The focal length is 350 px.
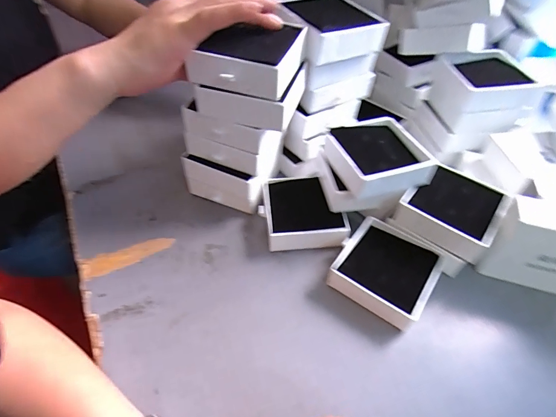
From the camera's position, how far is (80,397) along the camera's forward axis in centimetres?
24.2

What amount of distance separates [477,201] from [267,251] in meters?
0.231

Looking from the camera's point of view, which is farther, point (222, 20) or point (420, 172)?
point (420, 172)

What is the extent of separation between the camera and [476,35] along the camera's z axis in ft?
1.455

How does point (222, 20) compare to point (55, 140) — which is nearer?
point (222, 20)

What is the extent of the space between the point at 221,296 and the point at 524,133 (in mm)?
409

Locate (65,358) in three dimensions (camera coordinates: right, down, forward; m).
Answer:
(-0.165, 0.117, 0.270)

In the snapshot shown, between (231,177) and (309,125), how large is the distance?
11.4 centimetres

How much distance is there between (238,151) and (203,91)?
0.069 metres

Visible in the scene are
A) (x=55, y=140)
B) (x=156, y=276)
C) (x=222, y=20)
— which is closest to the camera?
(x=222, y=20)

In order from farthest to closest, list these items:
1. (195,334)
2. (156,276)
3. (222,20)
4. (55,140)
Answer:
(156,276) → (195,334) → (55,140) → (222,20)

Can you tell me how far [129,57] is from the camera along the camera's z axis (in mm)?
265

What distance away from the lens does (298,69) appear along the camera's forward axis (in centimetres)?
34.2

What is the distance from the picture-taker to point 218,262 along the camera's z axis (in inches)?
15.07

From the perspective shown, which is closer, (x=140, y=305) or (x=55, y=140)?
(x=55, y=140)

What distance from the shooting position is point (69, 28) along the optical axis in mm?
648

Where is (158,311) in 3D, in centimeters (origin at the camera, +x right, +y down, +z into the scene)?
(-12.0, 10.3, 34.6)

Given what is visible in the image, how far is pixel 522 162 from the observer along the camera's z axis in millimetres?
386

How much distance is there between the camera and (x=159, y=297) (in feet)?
1.157

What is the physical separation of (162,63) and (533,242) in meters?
0.371

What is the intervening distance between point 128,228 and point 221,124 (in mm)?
184

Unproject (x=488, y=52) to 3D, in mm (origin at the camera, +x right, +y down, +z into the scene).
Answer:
(274, -203, 448)

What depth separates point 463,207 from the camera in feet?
1.163
